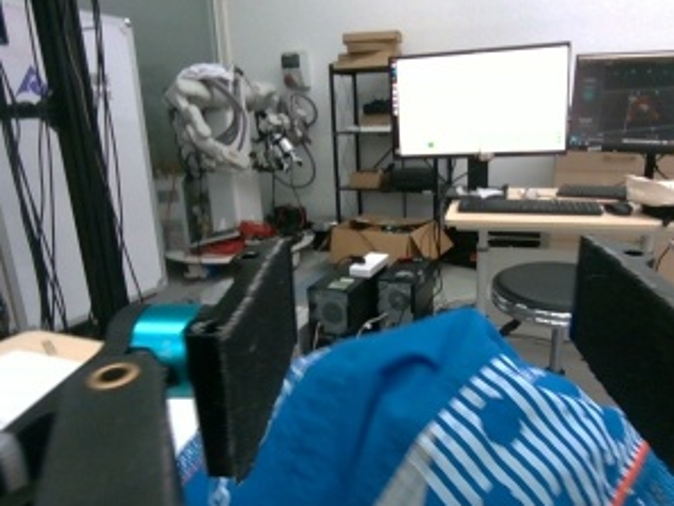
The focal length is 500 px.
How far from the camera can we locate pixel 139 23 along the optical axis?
3236 millimetres

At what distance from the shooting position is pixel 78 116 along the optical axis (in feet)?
4.73

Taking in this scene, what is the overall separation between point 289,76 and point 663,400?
12.237ft

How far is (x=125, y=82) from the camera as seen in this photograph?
2386 mm

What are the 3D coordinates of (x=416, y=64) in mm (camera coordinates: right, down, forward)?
(285, -671, 1736)

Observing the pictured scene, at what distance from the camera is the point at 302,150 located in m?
3.58

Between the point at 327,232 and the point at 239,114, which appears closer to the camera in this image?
the point at 239,114

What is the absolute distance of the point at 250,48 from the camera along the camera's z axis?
3.69 metres

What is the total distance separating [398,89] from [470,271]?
4.867ft

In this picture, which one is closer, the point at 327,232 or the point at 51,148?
the point at 51,148

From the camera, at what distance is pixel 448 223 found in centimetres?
147.9

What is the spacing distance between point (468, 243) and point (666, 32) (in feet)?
5.11

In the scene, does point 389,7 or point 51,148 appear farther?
point 389,7

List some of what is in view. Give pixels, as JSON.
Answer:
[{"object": "cap", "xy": [448, 425]}]

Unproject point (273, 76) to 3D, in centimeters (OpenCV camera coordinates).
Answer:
(-45.5, -129.4, 365.8)

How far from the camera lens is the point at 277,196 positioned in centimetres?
381.6

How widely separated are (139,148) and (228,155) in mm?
635

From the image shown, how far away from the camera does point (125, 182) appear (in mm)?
2462
